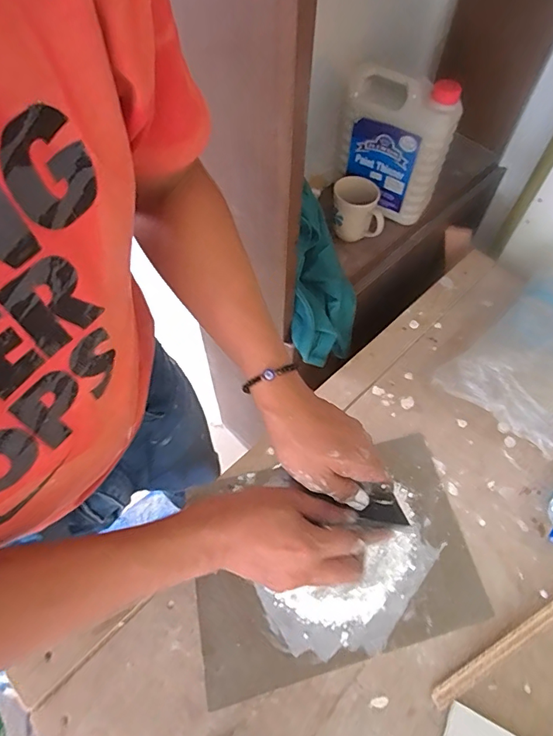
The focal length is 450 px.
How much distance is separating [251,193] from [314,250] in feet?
0.717

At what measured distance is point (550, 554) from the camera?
0.567 metres

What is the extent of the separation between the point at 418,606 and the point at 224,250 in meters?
0.469

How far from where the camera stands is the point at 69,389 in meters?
0.321

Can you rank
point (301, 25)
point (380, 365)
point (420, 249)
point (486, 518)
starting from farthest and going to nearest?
point (420, 249)
point (380, 365)
point (486, 518)
point (301, 25)

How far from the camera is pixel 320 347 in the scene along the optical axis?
724 mm

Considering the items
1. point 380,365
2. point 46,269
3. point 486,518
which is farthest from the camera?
point 380,365

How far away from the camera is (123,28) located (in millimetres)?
220

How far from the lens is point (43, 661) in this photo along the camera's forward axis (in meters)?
0.533

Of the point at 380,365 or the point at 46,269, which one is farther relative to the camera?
the point at 380,365

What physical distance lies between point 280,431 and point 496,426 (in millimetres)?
418

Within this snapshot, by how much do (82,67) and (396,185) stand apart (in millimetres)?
626

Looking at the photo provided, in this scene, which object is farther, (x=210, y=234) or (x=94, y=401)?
(x=210, y=234)

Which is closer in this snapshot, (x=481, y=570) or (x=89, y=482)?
(x=89, y=482)

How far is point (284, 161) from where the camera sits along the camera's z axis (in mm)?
454

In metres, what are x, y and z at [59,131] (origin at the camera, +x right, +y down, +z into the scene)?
(-0.106, -0.119, 0.232)

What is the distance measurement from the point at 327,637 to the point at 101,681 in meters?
0.243

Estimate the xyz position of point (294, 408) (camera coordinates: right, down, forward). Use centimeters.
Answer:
(1.9, 3.4, 40.3)

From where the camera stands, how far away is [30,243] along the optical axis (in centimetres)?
24.8

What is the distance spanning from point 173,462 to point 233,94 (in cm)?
46.1

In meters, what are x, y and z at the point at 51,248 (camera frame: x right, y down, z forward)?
(-0.121, -0.066, 0.259)

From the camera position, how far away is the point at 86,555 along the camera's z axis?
0.342m

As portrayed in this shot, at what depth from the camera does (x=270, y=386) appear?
15.89 inches
